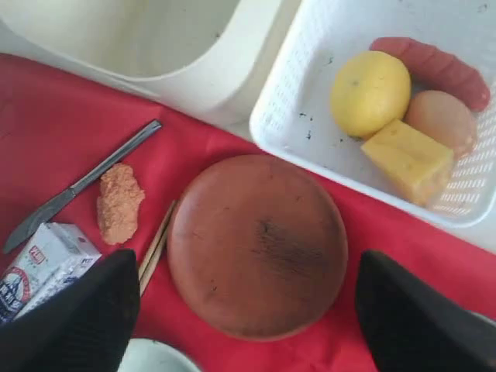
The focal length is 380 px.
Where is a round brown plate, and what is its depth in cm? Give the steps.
Pixel: (256, 243)
Edges: (257, 154), (257, 339)
Span in the image = 339 - 154 = 185 px
Physical span ≈ 14.7 cm
Depth = focal length * physical span / span in the image = 380 * 14.7 / 185 = 30.2 cm
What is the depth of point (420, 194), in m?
0.25
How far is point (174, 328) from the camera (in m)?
0.33
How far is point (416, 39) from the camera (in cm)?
31.3
